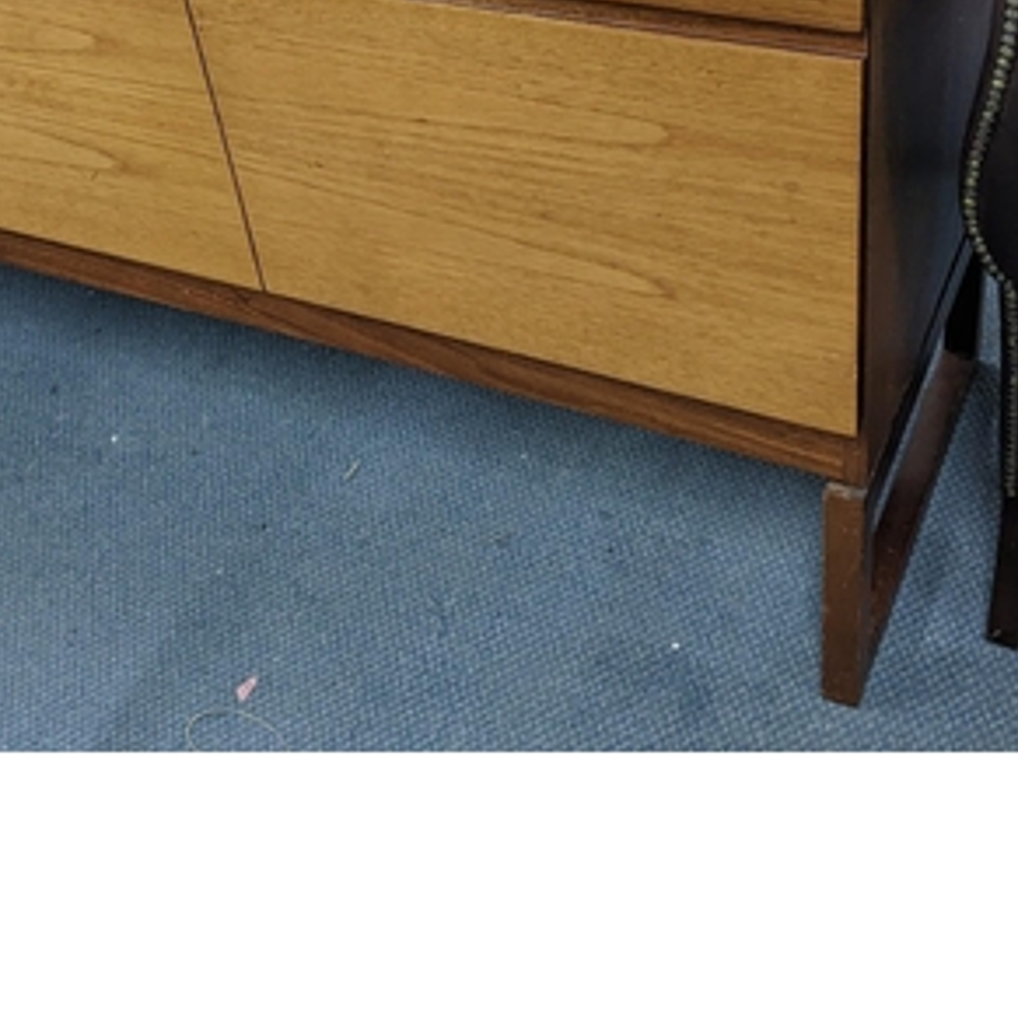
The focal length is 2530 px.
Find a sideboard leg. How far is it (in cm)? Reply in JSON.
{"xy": [890, 509], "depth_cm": 232.7}
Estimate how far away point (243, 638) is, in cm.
241.2
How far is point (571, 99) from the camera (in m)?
1.95
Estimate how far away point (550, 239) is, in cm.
205.0
